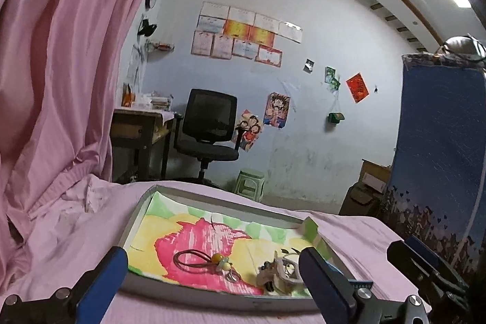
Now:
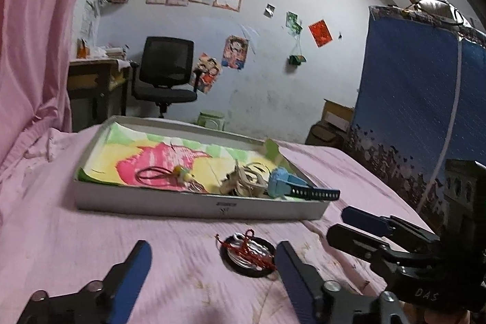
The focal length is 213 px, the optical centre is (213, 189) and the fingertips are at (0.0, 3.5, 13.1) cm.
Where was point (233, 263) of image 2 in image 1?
out of view
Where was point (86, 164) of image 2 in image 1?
[126, 240]
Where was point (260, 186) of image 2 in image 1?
[296, 282]
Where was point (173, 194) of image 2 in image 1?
[210, 293]
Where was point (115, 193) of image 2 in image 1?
[154, 285]
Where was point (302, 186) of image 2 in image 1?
[338, 280]
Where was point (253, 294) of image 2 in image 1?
out of view
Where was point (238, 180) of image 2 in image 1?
[275, 273]
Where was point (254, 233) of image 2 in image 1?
out of view
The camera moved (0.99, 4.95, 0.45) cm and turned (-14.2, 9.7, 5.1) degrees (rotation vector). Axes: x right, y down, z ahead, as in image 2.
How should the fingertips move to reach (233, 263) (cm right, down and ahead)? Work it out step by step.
In image 1: out of view, so can't triangulate
Depth by eye ~ 17.7 cm
Right of the camera ~ 1.8 cm
Down from the camera ~ 6.5 cm
From the fingertips = (right, down, depth) - fingertips = (1.8, 6.5, 17.7) - (0.0, 3.5, 13.1) = (1.8, 3.0, 4.6) cm
Between the fingers? no
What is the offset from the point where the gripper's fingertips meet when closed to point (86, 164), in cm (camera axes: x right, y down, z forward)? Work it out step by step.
In image 1: (126, 240)
Lens distortion: too large to triangulate
Depth by eye ~ 22.6 cm
Right of the camera ~ -15.6 cm
Down from the camera ~ -3.1 cm
From the fingertips = (right, down, depth) - fingertips = (-15.6, -3.1, 22.6) - (0.0, 3.5, 13.1) = (-15.6, -6.6, 9.5) cm
Between the fingers? no
